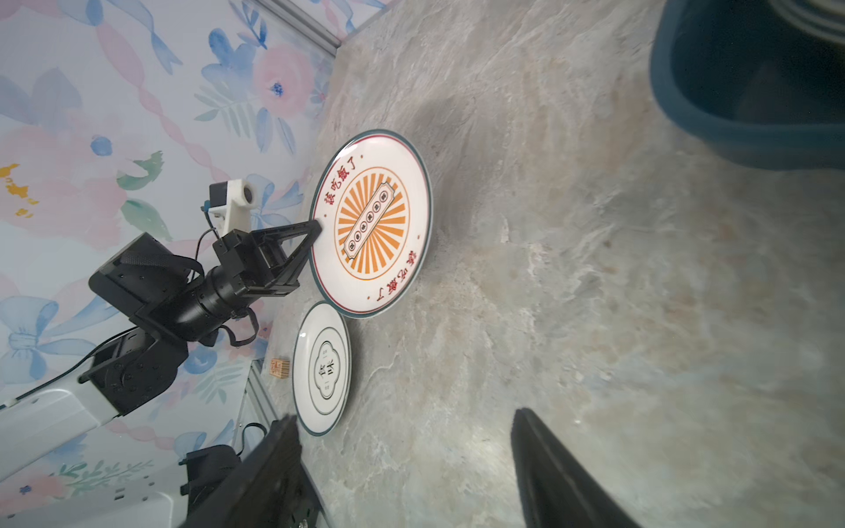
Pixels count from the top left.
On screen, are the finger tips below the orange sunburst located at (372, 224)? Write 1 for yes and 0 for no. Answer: 1
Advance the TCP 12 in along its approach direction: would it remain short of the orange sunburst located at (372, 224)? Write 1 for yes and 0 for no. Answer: 0
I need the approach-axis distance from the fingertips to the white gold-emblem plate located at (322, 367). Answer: 11.1 in
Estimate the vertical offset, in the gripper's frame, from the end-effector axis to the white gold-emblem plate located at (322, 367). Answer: Down: 9.9 in
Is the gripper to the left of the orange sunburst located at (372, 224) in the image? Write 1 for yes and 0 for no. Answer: 0
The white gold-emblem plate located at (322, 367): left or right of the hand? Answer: Left
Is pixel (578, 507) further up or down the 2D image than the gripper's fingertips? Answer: Down
